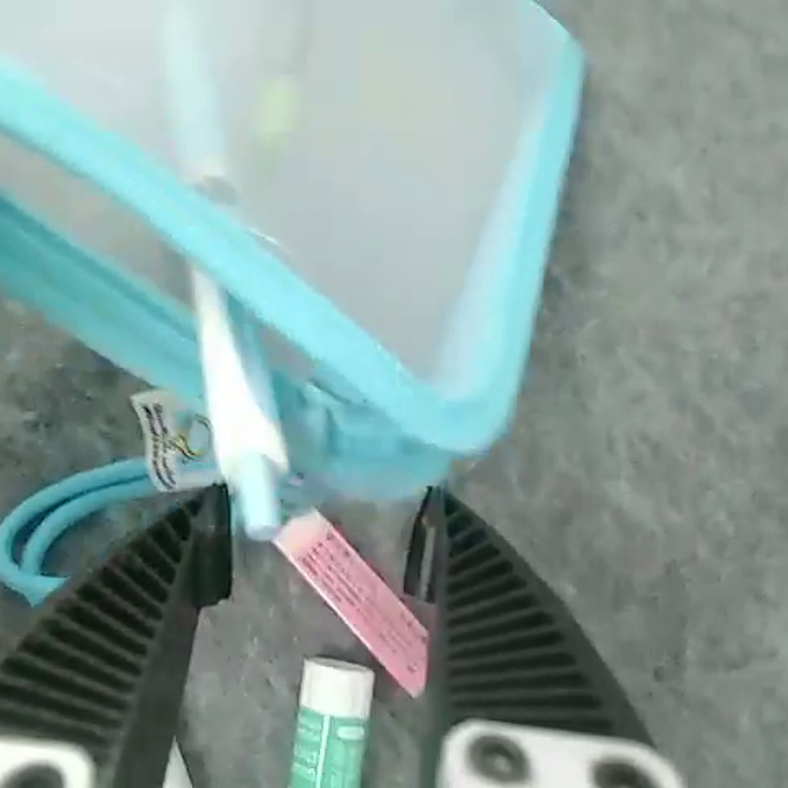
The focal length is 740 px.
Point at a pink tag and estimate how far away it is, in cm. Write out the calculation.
Location: (355, 600)
Endpoints: (341, 619), (384, 581)
Apparent span = √((384 - 341)² + (619 - 581)²) = 57 px
Actual span ≈ 1.7 cm
Depth = focal length × actual span / apparent span = 740 × 1.7 / 57 = 22.1 cm
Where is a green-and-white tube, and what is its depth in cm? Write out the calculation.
Location: (322, 723)
Endpoints: (297, 721), (369, 730)
Apparent span = √((369 - 297)² + (730 - 721)²) = 73 px
Actual span ≈ 2.0 cm
Depth = focal length × actual span / apparent span = 740 × 2.0 / 73 = 20.3 cm
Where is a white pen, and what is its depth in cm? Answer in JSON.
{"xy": [233, 396], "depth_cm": 12.5}
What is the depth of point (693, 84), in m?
0.270
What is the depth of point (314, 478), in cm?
14.9
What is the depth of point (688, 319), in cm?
24.9
